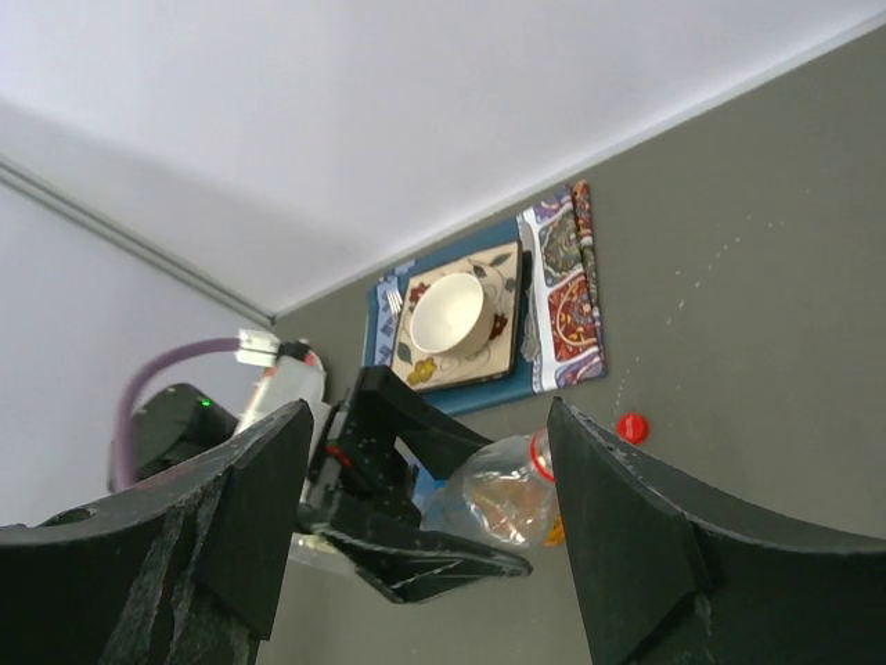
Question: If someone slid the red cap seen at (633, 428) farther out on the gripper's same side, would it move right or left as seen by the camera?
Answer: Right

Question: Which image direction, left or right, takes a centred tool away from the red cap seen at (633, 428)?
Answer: Left

